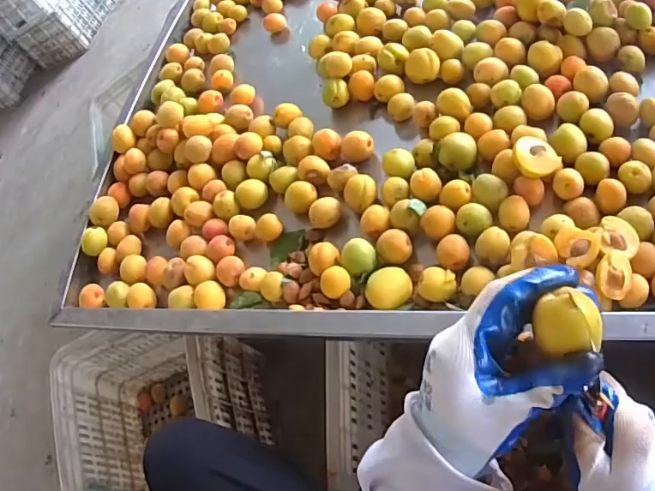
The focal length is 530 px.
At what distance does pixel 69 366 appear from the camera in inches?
36.11

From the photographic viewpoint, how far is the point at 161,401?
42.00 inches

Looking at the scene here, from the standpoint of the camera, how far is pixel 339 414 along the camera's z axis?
66.4 centimetres

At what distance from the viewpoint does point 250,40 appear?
912mm

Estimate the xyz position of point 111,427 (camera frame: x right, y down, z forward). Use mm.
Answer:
(-452, 352, 962)

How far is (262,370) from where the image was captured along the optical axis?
1015 mm

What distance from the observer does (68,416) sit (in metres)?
0.866

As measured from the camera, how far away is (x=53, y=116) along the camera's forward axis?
6.012 ft

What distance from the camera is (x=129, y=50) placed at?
170.3cm

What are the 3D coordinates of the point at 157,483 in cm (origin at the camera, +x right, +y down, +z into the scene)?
(-18.0, 23.2, 47.5)

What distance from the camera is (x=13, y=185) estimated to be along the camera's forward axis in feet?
5.692

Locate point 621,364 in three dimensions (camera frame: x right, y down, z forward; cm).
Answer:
(51.0, 20.1, 79.5)
